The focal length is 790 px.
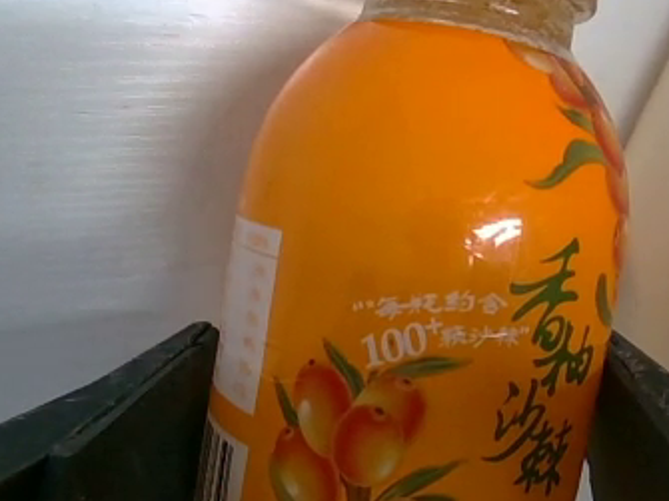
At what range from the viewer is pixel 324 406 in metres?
0.10

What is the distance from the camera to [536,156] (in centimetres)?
10.2

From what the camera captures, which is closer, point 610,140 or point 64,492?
point 64,492

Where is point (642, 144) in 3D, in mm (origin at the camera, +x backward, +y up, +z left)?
(-181, 26, -74)

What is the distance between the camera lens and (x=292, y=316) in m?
0.10

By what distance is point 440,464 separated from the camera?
0.10 meters

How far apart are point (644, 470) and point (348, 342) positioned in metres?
0.04

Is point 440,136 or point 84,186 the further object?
point 84,186

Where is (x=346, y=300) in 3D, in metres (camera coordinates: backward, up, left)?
(-0.101, -0.006, -0.002)

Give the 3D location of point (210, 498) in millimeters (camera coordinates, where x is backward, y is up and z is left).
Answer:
(-116, -36, 18)

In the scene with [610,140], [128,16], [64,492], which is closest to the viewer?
[64,492]

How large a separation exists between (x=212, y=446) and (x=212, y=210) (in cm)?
5.7

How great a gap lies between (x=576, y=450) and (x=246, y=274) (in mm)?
55

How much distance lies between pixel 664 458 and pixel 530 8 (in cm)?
6.4

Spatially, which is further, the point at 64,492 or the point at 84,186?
the point at 84,186

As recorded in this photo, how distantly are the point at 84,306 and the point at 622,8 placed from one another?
13.6 centimetres

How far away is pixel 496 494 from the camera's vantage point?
103 millimetres

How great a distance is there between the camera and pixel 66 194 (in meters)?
0.15

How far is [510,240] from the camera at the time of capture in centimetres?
9.9

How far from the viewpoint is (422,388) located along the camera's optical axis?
0.327 feet

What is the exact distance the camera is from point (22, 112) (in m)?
0.14

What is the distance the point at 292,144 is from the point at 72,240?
0.204 feet

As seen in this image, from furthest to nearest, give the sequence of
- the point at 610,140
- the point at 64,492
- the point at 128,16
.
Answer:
the point at 128,16
the point at 610,140
the point at 64,492
